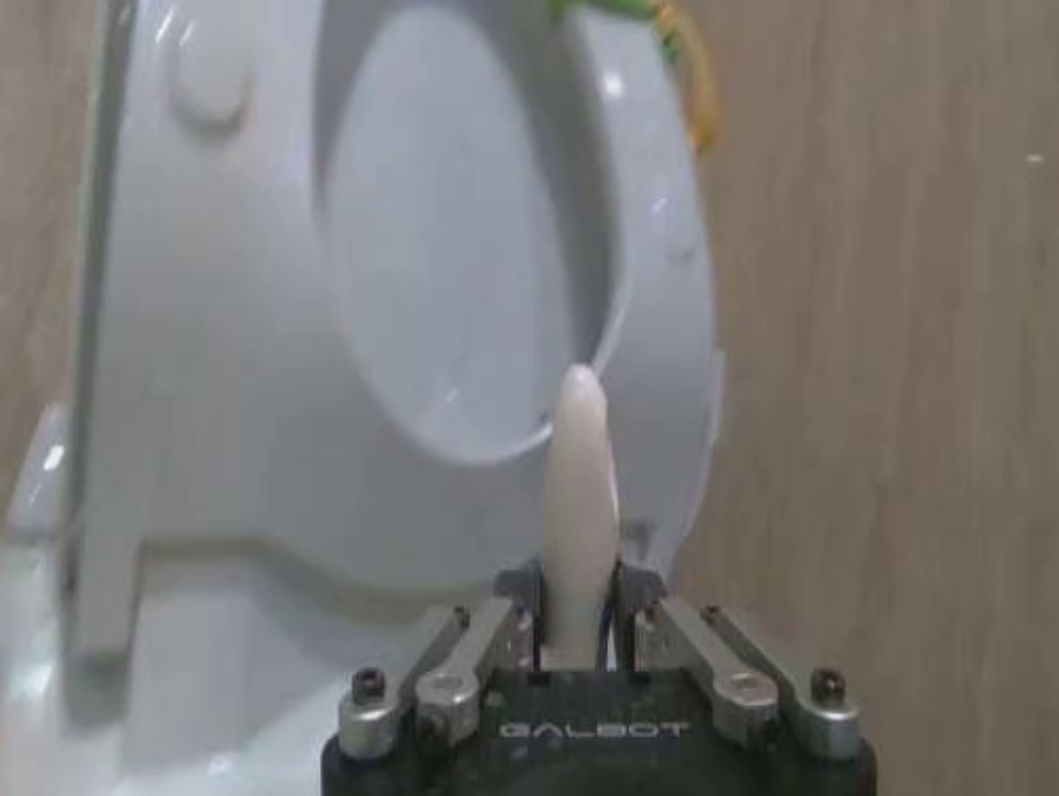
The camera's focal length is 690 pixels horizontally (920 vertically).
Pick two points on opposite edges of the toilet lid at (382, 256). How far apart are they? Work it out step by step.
Real size: about 35.6 cm
Opposite edges: (91, 256), (705, 256)
Size in the image = 705 - 91 = 614 px
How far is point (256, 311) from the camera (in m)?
0.317
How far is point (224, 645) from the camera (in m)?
0.341
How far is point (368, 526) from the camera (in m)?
0.367
